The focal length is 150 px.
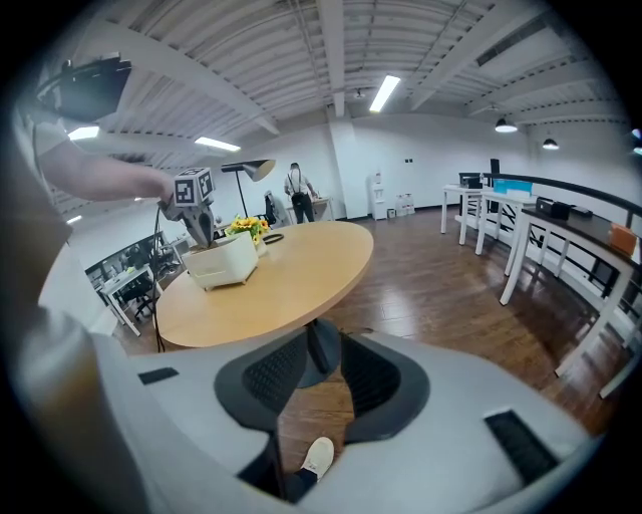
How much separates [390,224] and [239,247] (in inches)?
123.46

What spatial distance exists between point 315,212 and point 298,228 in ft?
10.356

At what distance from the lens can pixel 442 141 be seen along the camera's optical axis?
2714mm

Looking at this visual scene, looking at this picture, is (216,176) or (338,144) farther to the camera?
(216,176)

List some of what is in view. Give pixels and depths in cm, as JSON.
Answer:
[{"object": "box", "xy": [224, 262], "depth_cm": 33.8}]

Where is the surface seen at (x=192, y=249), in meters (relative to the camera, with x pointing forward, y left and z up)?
(0.360, 0.379, 0.016)

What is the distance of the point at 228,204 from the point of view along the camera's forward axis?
12.812ft

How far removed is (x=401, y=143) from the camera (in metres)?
2.954

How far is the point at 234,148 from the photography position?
2668mm

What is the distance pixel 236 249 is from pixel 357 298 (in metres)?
1.103

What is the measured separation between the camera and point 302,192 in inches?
130.82

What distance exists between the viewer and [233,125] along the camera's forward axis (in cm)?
233.1

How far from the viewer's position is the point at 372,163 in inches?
127.91

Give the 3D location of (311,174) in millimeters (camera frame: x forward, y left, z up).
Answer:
(3531, 273, 2034)

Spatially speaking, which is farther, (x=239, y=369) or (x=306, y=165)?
(x=306, y=165)

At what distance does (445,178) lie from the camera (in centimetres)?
306.7

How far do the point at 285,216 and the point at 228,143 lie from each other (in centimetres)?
220.2

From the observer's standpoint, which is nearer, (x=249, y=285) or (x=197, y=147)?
(x=249, y=285)
